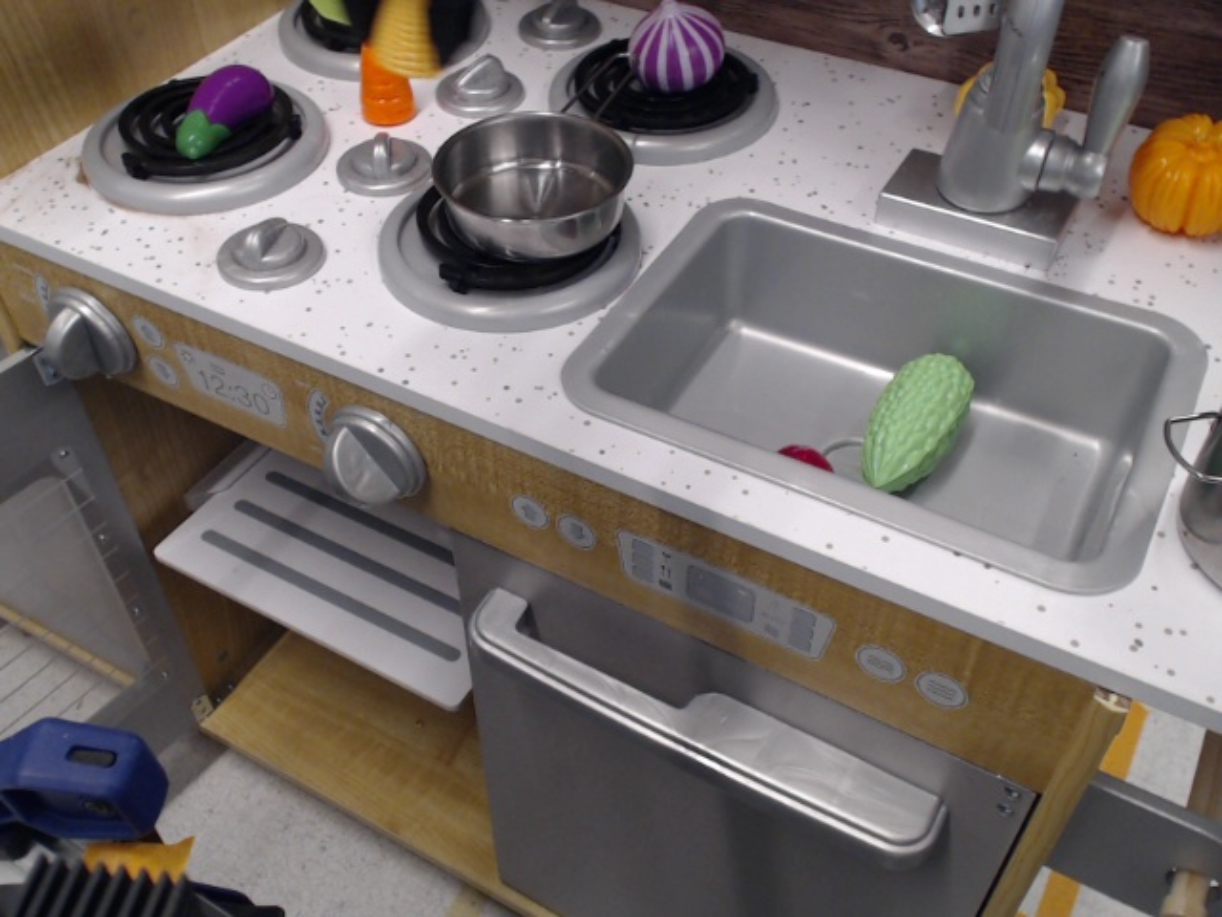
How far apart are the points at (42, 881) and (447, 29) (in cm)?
39.4
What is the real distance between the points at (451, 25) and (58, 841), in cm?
38.4
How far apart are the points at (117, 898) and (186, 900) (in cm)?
1.6
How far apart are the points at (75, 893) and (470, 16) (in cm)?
41.9
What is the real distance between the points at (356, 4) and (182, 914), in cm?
43.8
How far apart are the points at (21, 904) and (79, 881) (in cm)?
5.4
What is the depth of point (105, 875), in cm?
26.7
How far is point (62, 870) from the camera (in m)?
0.268
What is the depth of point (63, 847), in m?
0.272
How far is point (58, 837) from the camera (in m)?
0.274
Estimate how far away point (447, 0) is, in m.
0.513
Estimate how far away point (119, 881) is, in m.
0.266
